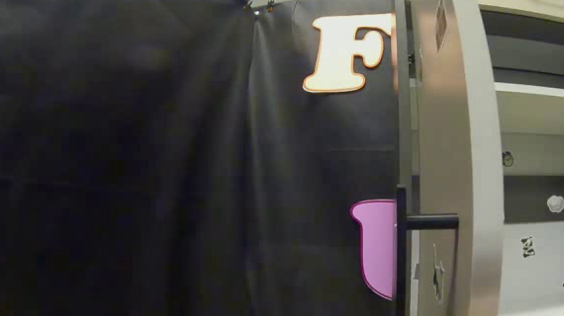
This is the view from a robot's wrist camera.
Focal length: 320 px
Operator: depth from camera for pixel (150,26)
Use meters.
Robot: 0.476 meters.
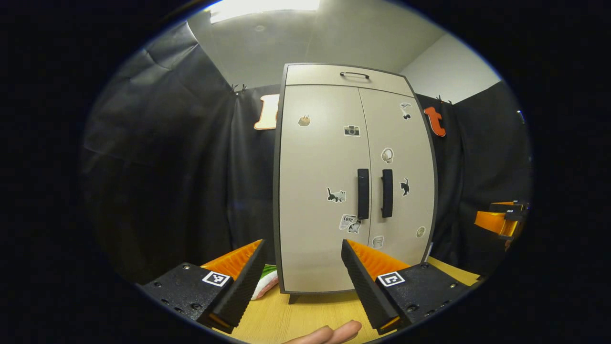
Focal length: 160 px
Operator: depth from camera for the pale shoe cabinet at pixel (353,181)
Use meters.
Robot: 0.390 meters.
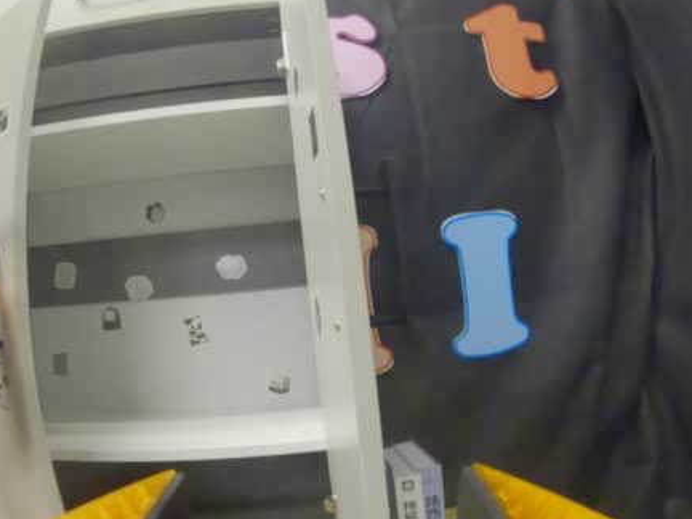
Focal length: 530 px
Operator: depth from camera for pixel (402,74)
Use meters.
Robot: 0.971 meters.
